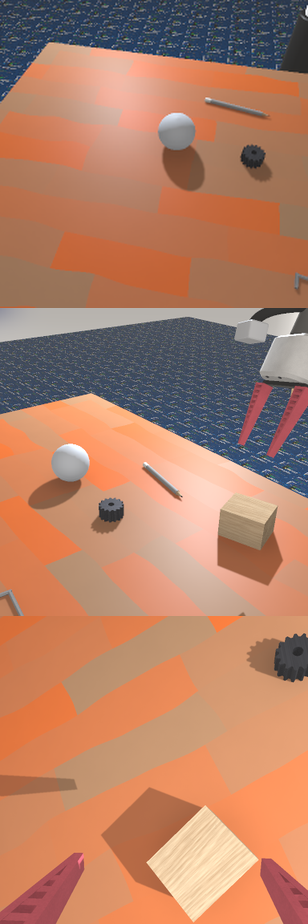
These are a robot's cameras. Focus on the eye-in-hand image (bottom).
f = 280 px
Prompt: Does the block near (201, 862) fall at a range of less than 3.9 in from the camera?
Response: no

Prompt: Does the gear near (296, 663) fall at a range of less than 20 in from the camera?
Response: yes

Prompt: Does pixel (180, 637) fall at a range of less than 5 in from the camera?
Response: no

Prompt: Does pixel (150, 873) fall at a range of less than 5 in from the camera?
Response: no

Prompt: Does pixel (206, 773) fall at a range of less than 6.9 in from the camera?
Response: no

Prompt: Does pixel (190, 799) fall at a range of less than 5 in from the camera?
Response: no

